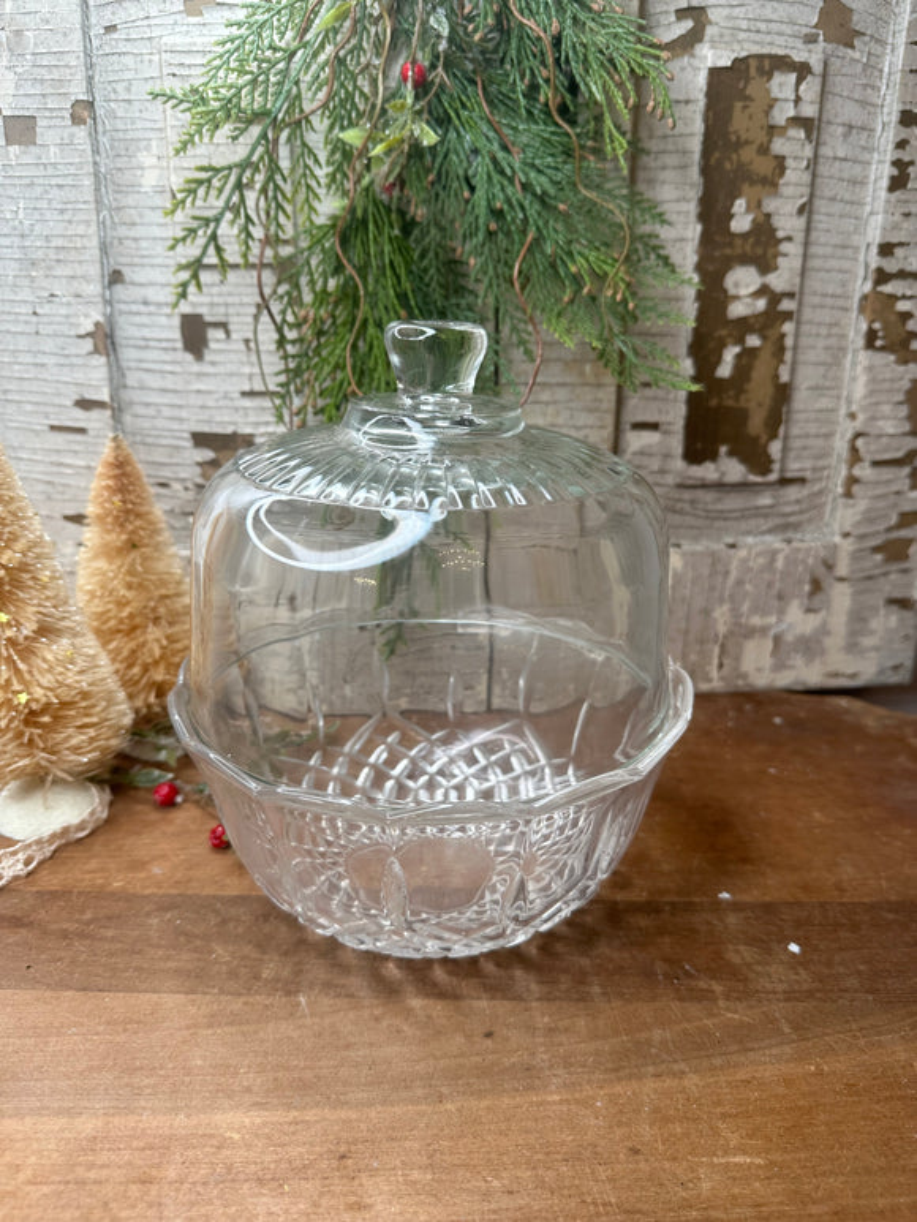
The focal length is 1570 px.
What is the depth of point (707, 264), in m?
0.87
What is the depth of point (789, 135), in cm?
85.4
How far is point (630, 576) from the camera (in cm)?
73.5
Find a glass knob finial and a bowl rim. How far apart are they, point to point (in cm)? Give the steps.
Glass knob finial: pixel (435, 356), depth ≈ 70.4 cm
Bowl rim: pixel (440, 807), depth ≈ 63.4 cm
Offset in the image plane ≈ 19.4 cm
Depth offset = 70.4 − 63.4 = 7.0 cm
Straight-line distance = √(offset in the image plane² + depth offset²) = √(19.4² + 7.0²) = 20.6 cm
